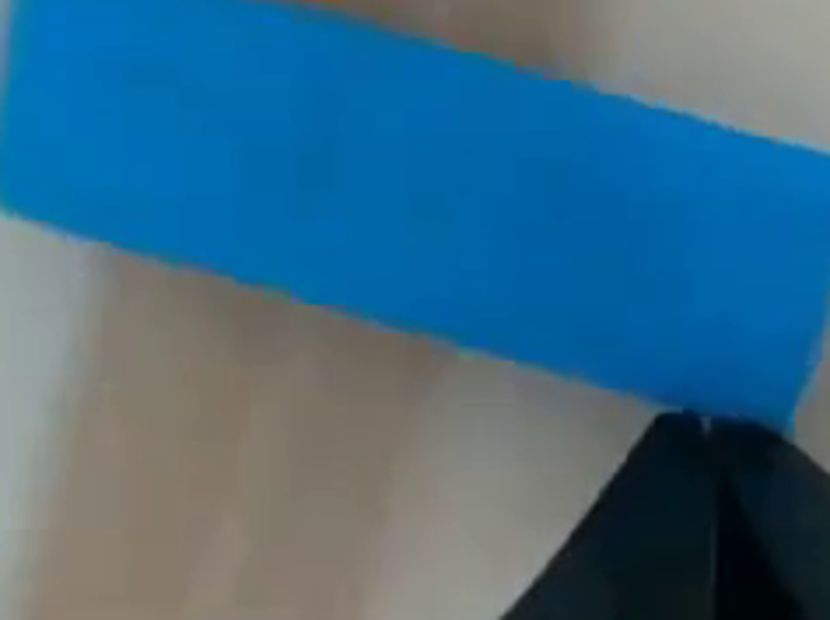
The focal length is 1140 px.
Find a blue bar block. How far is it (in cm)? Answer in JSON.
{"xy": [467, 197], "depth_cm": 9.5}
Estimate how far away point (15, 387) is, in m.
0.126
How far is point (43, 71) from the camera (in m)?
0.097
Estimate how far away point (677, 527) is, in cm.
7.9
